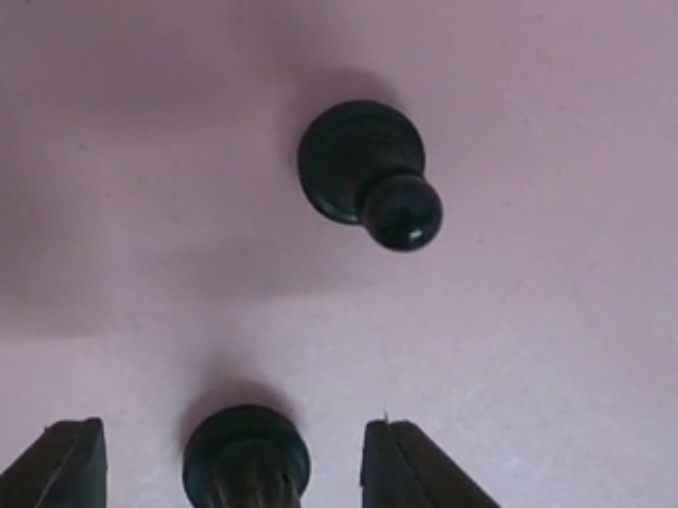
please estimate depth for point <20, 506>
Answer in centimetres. 7.0 centimetres.
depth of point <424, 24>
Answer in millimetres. 102 millimetres.
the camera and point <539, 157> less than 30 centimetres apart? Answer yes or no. Yes.
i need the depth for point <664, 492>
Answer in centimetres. 14.3 centimetres.
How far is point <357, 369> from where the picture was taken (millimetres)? 120 millimetres.
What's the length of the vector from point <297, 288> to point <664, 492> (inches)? 2.9 inches.
